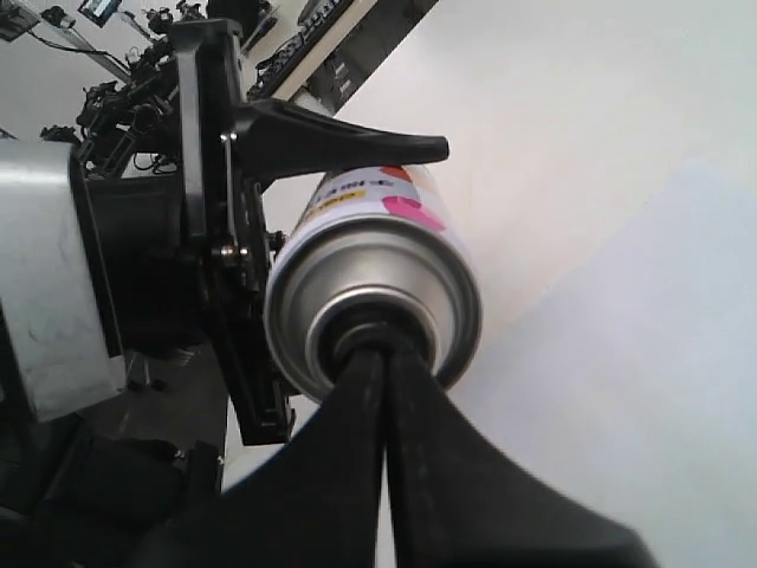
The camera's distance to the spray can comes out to 13.2 centimetres.
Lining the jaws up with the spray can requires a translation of 0.2 centimetres left and 2.9 centimetres up.
